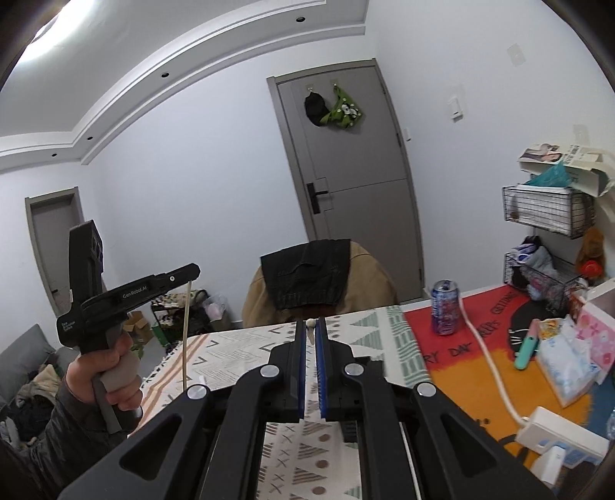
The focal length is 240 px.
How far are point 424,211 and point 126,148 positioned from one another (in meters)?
2.81

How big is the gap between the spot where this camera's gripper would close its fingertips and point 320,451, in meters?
0.28

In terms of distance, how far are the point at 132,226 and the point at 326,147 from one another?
200.9cm

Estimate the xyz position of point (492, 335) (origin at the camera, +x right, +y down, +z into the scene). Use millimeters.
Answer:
(406, 158, 383)

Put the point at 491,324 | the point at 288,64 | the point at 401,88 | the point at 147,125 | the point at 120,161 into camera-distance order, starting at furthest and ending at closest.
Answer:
the point at 120,161, the point at 147,125, the point at 288,64, the point at 401,88, the point at 491,324

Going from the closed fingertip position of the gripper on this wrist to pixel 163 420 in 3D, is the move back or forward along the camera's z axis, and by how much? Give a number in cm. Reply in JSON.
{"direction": "back", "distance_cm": 7.9}

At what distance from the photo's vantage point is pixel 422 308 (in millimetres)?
577

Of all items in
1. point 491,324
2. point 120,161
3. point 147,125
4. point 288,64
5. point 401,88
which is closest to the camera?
point 491,324

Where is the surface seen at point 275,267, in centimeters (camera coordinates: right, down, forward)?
(-10.8, 1.2, 80.1)

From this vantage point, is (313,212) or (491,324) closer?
(491,324)

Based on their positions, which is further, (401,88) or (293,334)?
(401,88)

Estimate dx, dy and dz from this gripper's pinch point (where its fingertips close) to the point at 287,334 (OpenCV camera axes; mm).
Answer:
(-55, 154, 487)

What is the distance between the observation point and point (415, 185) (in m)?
1.57

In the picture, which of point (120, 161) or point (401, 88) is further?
point (120, 161)

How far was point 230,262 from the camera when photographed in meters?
1.95

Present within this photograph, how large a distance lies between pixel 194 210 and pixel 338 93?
1503mm

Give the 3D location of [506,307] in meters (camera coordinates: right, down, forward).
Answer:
(0.510, 0.112, 0.437)

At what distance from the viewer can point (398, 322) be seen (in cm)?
52.3

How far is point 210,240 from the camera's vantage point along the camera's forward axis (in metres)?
1.89

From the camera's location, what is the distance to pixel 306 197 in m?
1.73

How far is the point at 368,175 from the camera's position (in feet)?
5.37

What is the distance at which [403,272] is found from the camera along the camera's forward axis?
1.86m

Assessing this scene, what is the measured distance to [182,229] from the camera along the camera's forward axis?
1880 millimetres

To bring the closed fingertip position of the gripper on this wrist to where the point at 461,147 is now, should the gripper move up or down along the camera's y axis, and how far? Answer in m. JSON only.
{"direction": "up", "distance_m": 0.561}

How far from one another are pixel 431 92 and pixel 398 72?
0.45 meters

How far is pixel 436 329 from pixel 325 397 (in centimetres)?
48.9

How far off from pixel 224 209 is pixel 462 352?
6.031 ft
